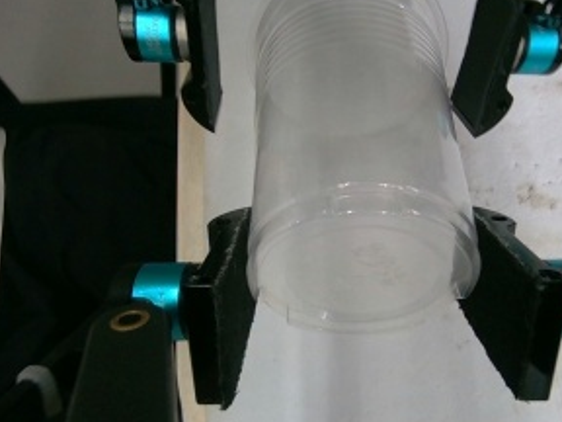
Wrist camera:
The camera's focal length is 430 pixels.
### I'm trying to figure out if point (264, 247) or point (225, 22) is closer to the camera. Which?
point (264, 247)

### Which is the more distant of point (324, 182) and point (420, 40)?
point (420, 40)

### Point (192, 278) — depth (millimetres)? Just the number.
81

